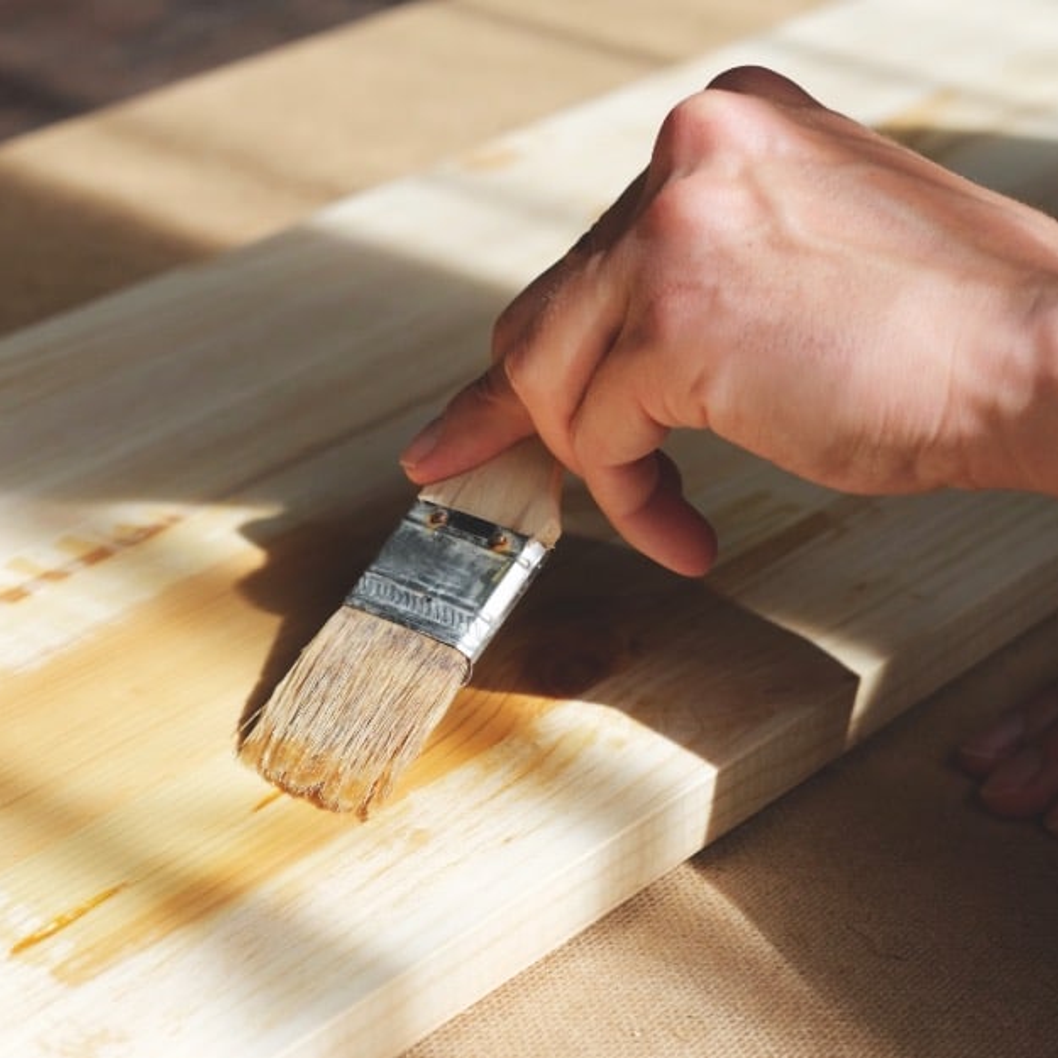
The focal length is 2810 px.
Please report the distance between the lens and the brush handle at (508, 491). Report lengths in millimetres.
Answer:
687
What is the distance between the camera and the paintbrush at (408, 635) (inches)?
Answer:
26.4
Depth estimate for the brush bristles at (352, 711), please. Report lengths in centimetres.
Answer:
65.8
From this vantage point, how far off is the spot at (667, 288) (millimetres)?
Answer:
637
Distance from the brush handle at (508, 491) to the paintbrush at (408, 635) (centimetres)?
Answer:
4.5
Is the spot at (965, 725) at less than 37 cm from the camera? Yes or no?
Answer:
no
